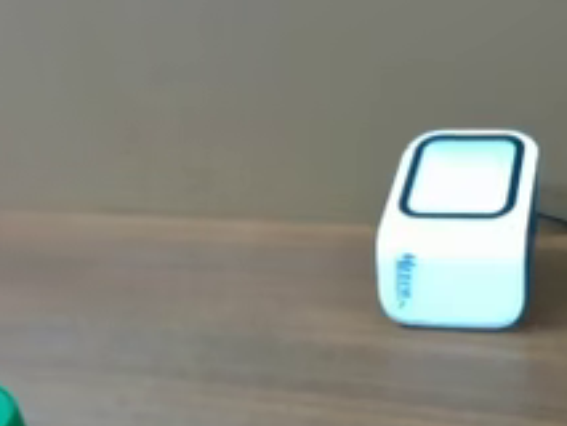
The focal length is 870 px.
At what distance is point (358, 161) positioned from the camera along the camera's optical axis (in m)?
0.67

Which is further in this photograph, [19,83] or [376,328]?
[19,83]

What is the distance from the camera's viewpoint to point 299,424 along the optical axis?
0.45 m

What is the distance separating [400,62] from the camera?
629mm

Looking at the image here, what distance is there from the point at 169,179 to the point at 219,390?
0.30 metres

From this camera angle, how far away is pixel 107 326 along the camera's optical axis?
59.0 centimetres

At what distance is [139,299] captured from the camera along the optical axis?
2.042ft

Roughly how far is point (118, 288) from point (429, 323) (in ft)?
0.78

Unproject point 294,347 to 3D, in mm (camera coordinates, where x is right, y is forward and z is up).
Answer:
(7, 523, -81)

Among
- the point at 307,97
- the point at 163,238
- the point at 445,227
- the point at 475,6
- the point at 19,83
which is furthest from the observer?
the point at 19,83

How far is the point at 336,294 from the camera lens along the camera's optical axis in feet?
1.92

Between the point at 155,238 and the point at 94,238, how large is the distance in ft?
0.18

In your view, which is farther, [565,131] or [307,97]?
[307,97]

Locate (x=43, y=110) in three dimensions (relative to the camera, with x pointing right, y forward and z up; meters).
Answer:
(-0.197, 0.789, 0.085)

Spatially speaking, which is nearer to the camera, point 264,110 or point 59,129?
point 264,110

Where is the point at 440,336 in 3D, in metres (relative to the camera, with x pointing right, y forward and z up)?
(0.094, 0.508, -0.074)

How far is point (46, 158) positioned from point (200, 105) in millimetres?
171

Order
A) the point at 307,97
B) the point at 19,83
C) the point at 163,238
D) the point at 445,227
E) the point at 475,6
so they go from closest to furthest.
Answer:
the point at 445,227 → the point at 475,6 → the point at 307,97 → the point at 163,238 → the point at 19,83

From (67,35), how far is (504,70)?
35.7 centimetres

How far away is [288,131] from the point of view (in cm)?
69.1

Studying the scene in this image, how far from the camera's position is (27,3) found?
751mm

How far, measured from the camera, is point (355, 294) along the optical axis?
22.81 inches

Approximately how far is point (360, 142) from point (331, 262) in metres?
0.10
